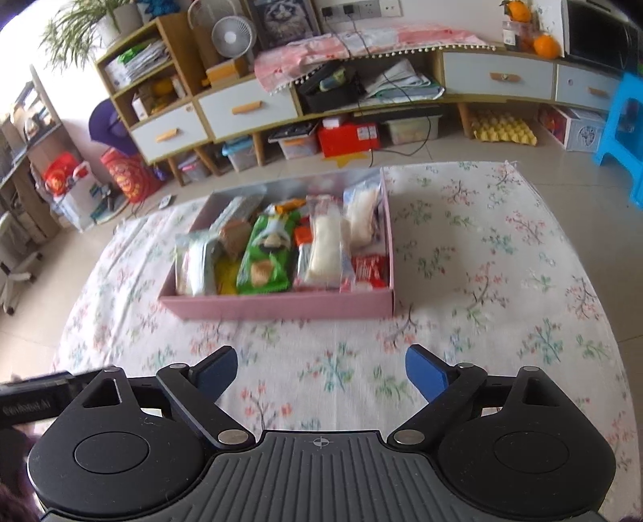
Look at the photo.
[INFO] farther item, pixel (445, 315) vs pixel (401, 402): Pixel (445, 315).
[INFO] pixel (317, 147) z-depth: 115.2 cm.
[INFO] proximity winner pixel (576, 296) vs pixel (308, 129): Pixel (576, 296).
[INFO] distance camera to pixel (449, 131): 106.8 cm.
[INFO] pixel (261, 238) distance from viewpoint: 32.0 cm.
